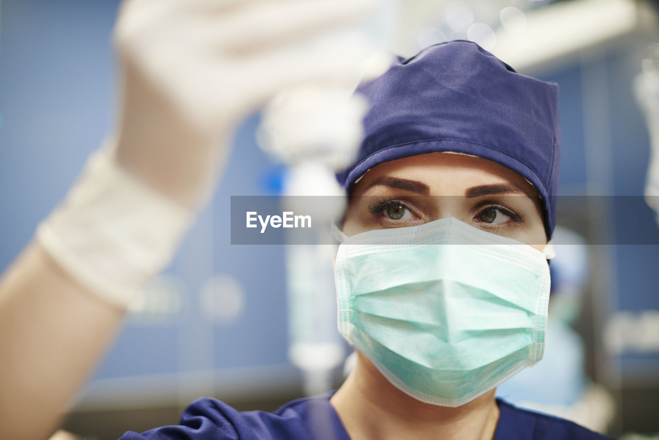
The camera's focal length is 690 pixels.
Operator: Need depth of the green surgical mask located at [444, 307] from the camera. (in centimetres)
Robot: 45.1
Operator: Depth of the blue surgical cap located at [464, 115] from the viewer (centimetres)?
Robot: 46.2
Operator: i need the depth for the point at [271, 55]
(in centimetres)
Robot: 32.4
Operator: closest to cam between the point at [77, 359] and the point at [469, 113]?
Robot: point at [77, 359]
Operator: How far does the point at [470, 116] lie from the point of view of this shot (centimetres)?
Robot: 46.2
